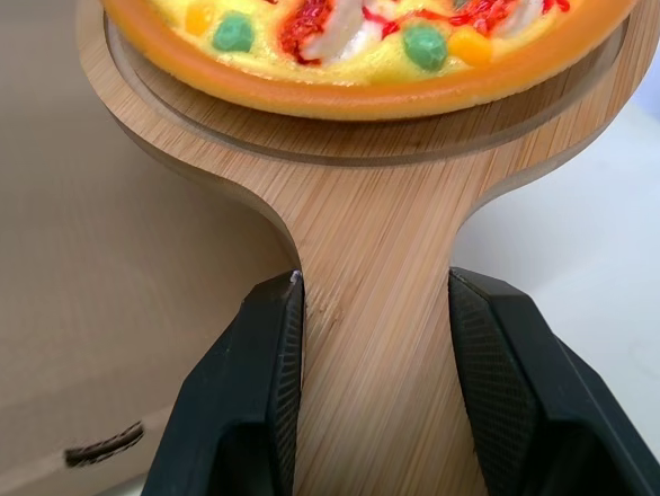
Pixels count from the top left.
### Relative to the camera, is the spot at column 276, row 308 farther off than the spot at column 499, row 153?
No.

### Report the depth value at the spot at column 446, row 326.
8.9 centimetres.

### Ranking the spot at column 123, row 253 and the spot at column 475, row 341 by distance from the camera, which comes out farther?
The spot at column 123, row 253.

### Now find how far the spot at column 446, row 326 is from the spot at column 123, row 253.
17.1 centimetres.

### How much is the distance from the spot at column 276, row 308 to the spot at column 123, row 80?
9.6 centimetres.

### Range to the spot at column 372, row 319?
9.0 centimetres.

